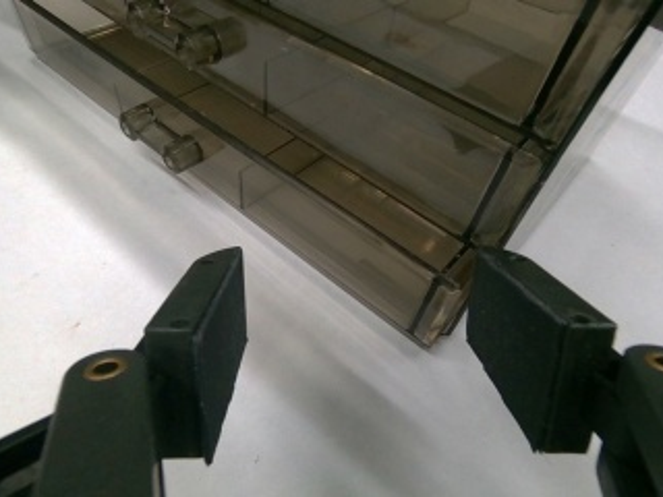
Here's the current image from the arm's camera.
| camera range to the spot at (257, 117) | 14.4 cm |
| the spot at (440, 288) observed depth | 11.7 cm |
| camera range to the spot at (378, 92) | 10.7 cm |
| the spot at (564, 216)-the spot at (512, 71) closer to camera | the spot at (512, 71) |
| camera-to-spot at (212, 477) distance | 10.8 cm |
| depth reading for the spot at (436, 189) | 11.1 cm |
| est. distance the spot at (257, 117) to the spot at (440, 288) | 7.9 cm |
